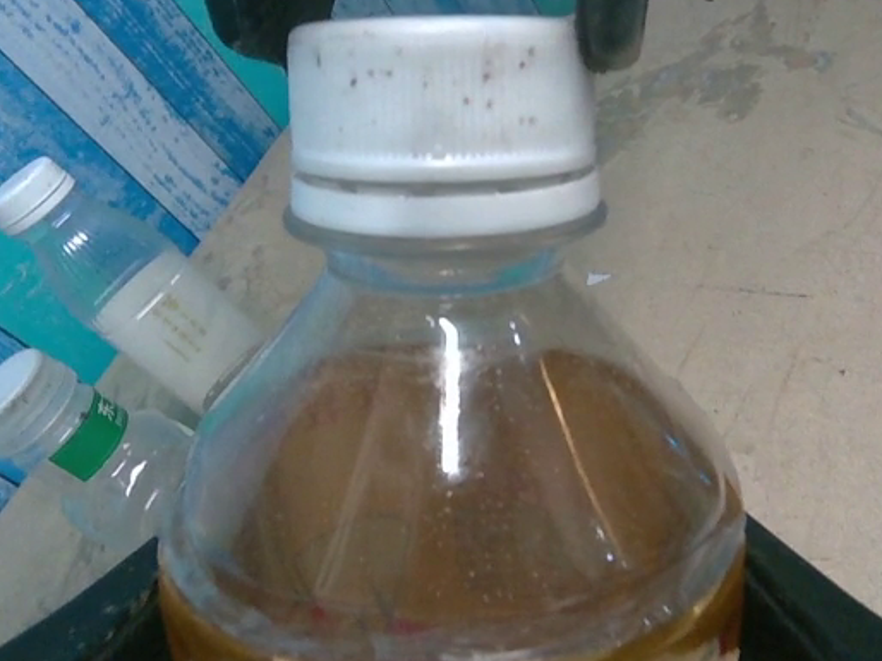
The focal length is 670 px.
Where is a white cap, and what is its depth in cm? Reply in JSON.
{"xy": [38, 186], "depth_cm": 31.4}
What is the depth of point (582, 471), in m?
0.059
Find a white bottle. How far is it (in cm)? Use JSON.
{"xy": [31, 414], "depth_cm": 25.0}
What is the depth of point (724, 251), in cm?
33.6
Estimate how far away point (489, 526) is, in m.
0.054
